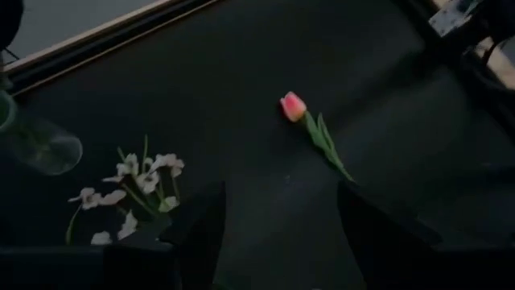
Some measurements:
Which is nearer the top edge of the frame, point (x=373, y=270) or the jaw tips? The jaw tips
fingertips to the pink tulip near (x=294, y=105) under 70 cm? Yes
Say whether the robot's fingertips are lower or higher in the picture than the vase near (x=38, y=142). Lower
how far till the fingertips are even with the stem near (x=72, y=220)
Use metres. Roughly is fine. 0.18
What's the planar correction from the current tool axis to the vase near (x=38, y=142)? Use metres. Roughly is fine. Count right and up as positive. (-0.26, -0.04)
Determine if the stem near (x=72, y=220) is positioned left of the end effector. Yes
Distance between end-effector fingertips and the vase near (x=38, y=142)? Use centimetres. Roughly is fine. 31
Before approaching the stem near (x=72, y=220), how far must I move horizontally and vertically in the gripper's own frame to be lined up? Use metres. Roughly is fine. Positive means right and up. (-0.25, -0.15)
